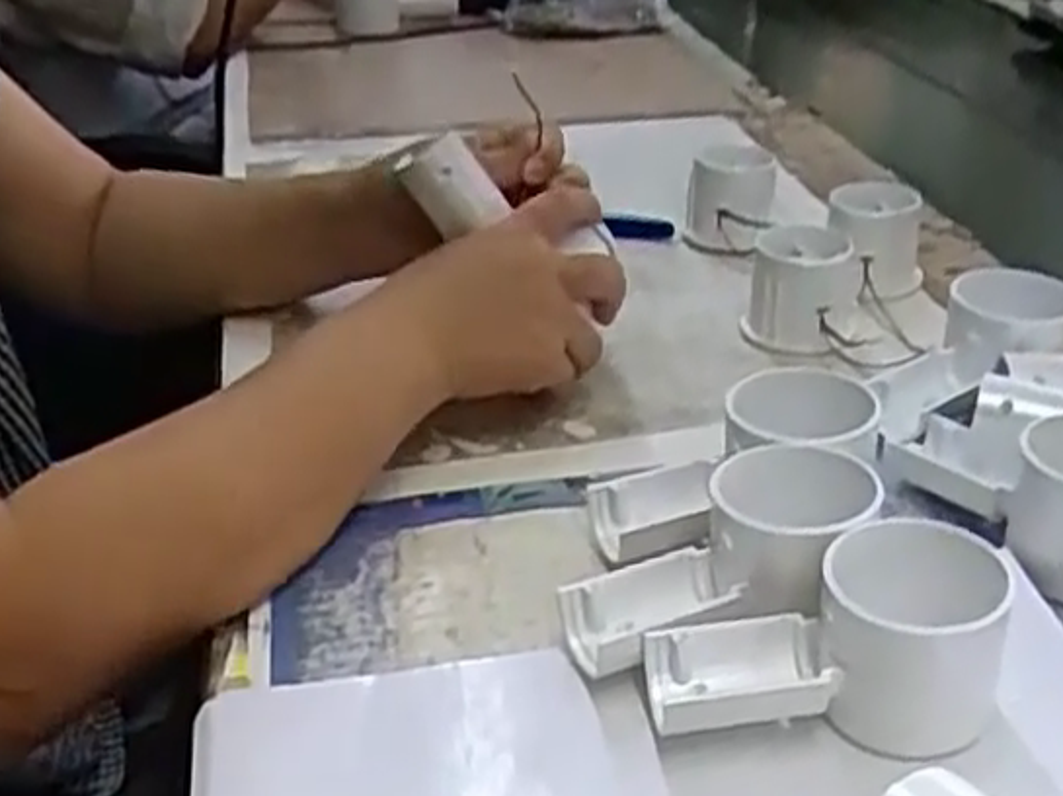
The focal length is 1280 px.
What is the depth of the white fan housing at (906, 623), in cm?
41.3
